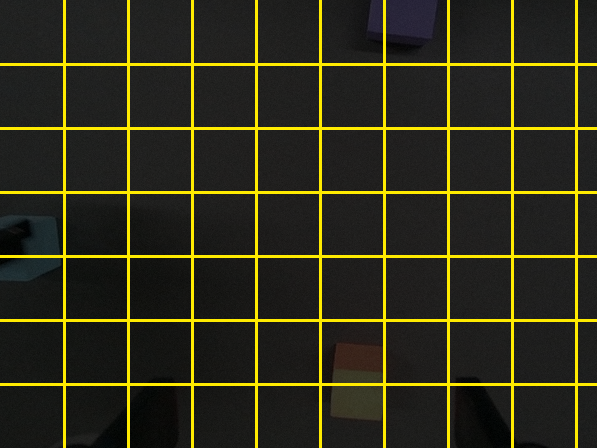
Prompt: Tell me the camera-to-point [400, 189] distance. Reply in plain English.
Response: Looks like 530 millimeters.

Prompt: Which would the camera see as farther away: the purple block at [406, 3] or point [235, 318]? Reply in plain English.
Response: Point [235, 318] sits farther back.

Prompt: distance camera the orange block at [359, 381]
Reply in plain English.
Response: Around 527 millimeters.

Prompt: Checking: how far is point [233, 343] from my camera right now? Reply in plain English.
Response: Roughly 600 millimeters from the viewpoint.

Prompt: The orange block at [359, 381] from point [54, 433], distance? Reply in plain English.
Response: approx 434 millimeters

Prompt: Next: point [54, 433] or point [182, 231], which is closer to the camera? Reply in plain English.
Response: Point [182, 231] is nearer.

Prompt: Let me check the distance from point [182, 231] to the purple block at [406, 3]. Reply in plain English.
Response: I'd say 349 millimeters.

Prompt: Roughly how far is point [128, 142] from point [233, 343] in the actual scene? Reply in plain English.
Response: I'd say 269 millimeters.

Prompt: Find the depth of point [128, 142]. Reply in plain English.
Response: About 558 millimeters.

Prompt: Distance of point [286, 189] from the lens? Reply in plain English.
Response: Around 547 millimeters.

